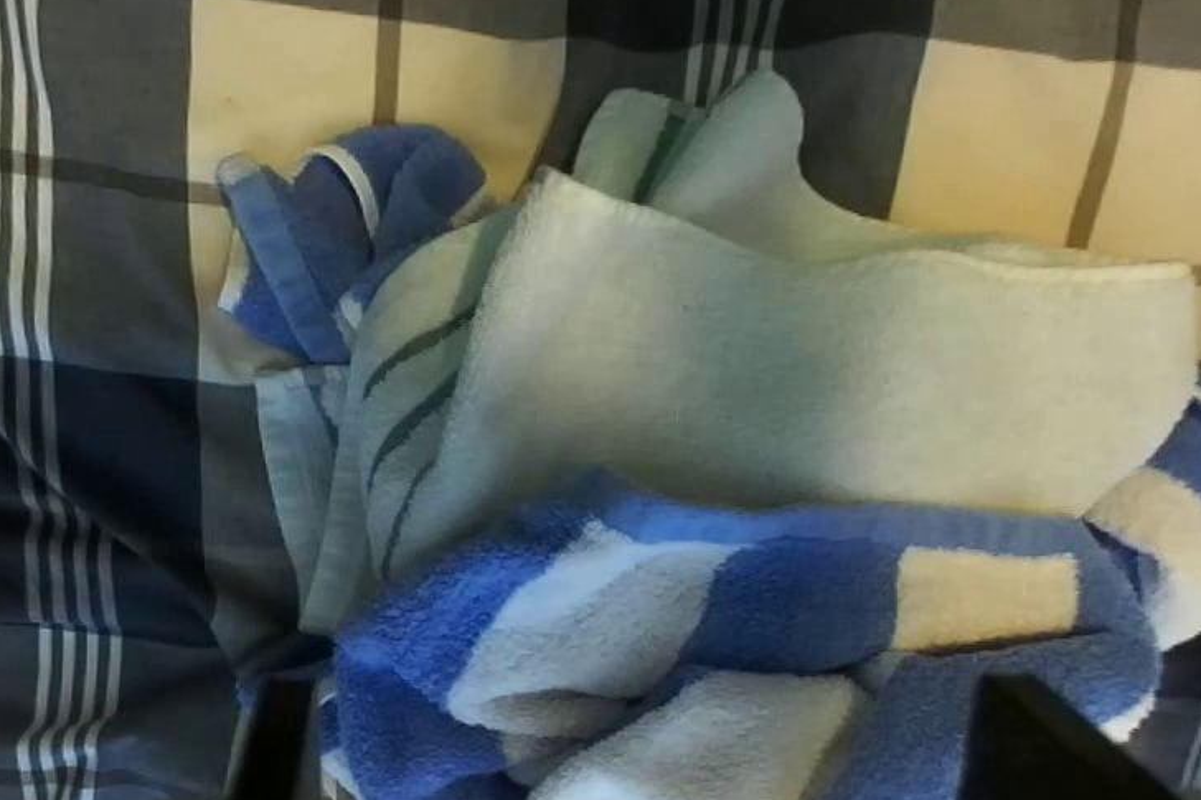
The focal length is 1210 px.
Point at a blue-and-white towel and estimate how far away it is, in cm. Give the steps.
Location: (383, 190)
Opposite edges: (235, 317), (406, 125)
Size in the image = √((406 − 235)² + (317 − 125)²) = 257 px
Actual size ≈ 10.4 cm
Distance from the camera = focal length × actual size / size in the image = 1210 × 10.4 / 257 = 49.0 cm
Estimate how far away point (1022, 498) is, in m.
0.430
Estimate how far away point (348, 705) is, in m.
0.465
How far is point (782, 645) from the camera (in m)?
0.415
